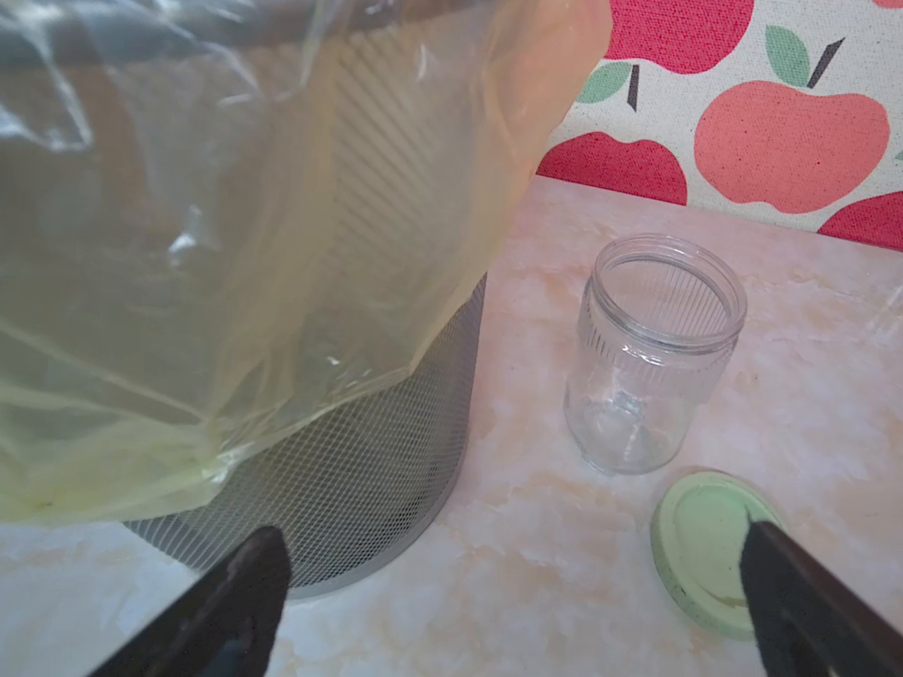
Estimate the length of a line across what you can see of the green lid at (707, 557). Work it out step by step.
Physical size ≈ 8.0 cm
Edges: (692, 618), (729, 476)
Size in the image = sqrt((729 - 692)^2 + (618 - 476)^2) = 147 px
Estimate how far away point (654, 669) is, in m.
0.236
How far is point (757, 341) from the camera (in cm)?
40.1
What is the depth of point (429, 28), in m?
0.086
